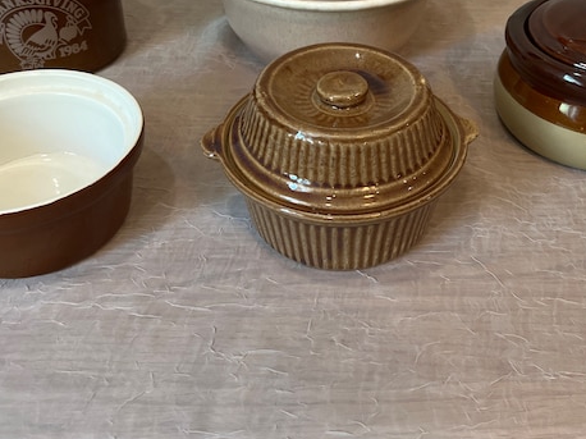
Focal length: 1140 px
sensor-to-brown stoneware crock @ x=340, y=154 distance: 64.9 cm.
point x=481, y=278 compared to point x=149, y=73, nearer: Point x=481, y=278.
the bowl rim @ x=303, y=3 depth value: 76.9 cm.
camera-to-point x=96, y=219 distance: 68.1 cm.
sensor-to-point x=223, y=143 distance: 70.1 cm.
the bowl rim @ x=303, y=3 / the brown stoneware crock @ x=340, y=154 distance: 15.5 cm.
